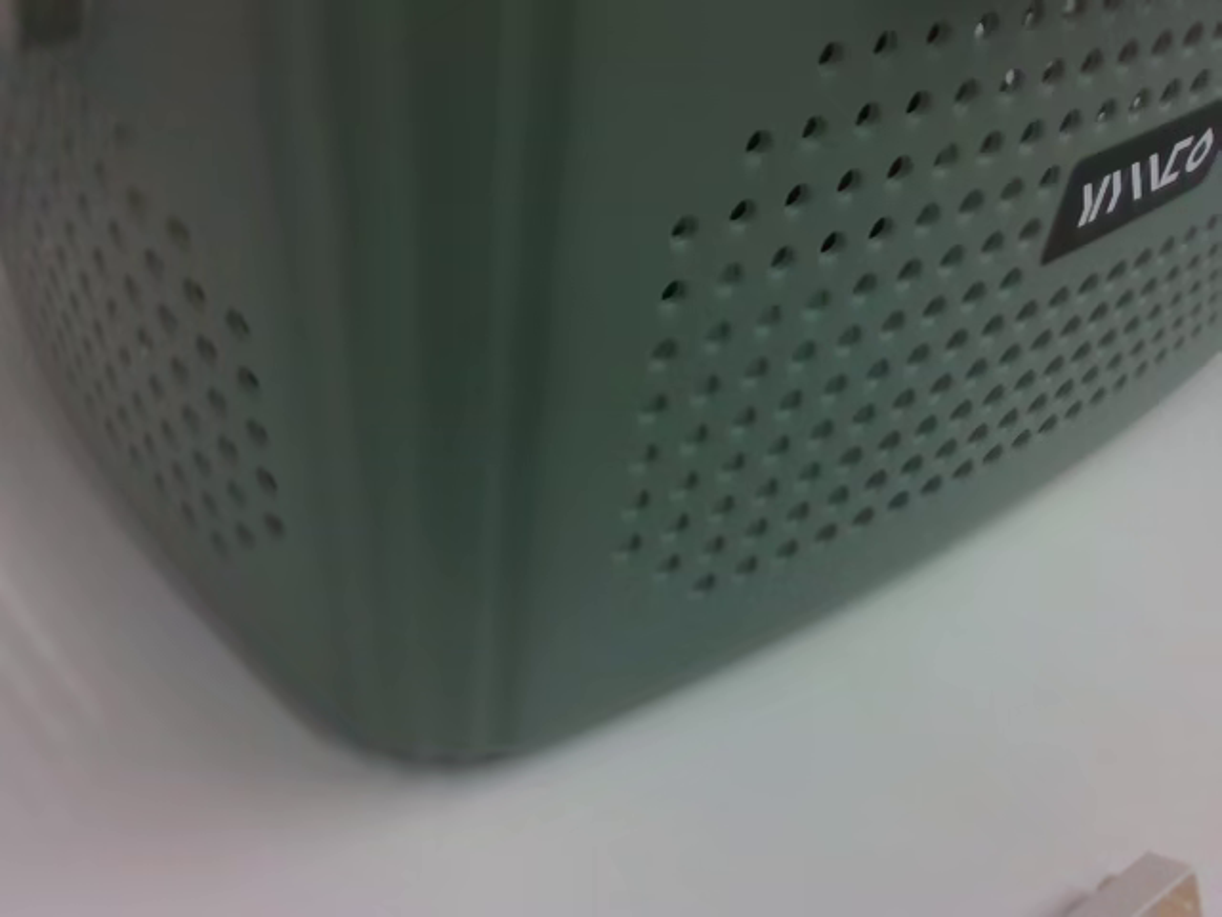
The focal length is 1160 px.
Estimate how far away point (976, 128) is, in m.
0.18
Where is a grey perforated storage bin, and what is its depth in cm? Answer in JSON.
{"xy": [527, 348], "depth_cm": 15.5}
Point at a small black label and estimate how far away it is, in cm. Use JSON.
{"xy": [1156, 167], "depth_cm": 22.7}
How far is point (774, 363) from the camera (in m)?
0.19
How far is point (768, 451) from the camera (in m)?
0.20
